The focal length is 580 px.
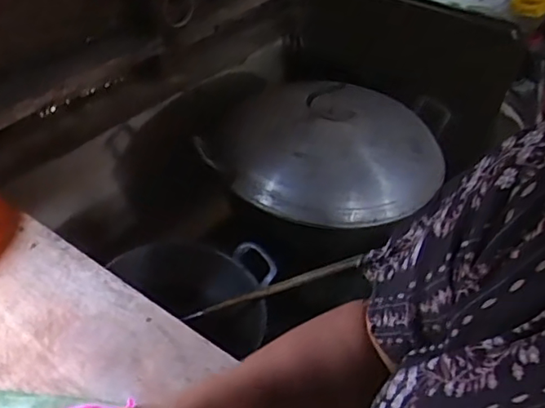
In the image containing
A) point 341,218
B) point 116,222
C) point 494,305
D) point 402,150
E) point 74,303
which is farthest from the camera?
point 116,222

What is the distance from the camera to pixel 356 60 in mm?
1296

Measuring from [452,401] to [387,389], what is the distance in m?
0.078

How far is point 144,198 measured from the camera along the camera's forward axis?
4.197 feet

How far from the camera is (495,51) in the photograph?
124.0cm

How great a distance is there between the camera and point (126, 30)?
119.3 centimetres

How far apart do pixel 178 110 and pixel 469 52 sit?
630 mm

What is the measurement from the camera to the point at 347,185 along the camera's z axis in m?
1.001

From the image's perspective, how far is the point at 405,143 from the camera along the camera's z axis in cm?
110.0

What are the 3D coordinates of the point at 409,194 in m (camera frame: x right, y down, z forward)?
(0.244, -0.017, 1.028)

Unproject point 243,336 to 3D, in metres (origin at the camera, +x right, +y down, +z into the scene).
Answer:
(-0.051, 0.232, 1.005)

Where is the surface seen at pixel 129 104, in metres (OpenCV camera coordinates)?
(-0.327, -0.228, 1.312)

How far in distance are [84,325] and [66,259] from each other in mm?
105

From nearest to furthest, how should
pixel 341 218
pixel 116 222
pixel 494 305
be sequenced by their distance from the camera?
pixel 494 305
pixel 341 218
pixel 116 222

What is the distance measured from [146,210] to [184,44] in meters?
0.389

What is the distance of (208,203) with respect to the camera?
1341 millimetres

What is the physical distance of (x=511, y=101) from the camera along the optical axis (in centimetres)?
138.0

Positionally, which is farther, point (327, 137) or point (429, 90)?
point (429, 90)

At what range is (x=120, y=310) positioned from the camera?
659mm

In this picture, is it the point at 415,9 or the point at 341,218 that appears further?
the point at 415,9

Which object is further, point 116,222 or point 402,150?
point 116,222

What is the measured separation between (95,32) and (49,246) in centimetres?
60.7

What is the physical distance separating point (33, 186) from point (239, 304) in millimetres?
483
